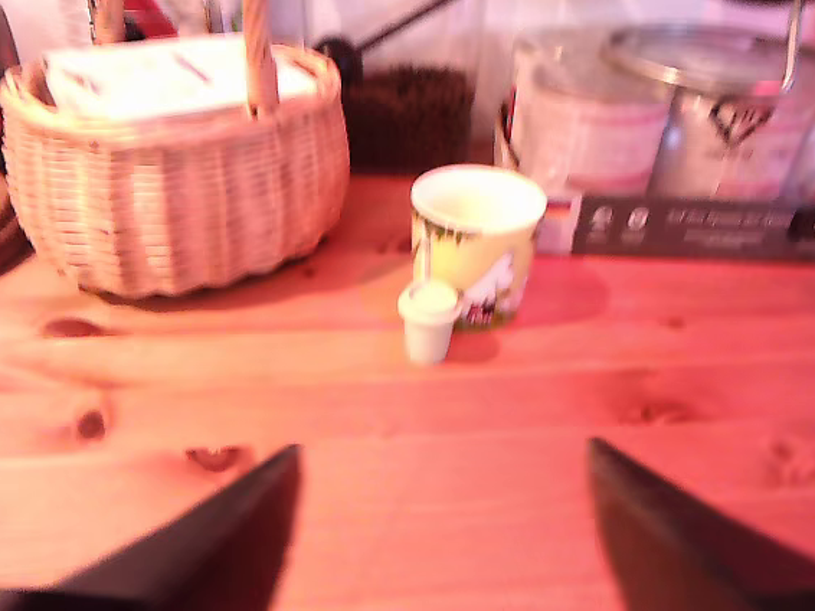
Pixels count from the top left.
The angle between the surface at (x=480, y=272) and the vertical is 5 degrees.
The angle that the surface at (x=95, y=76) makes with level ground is 9 degrees.
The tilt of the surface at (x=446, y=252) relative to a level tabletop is 88 degrees.
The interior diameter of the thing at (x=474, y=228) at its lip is 7.6 cm.
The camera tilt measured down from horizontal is 36 degrees.
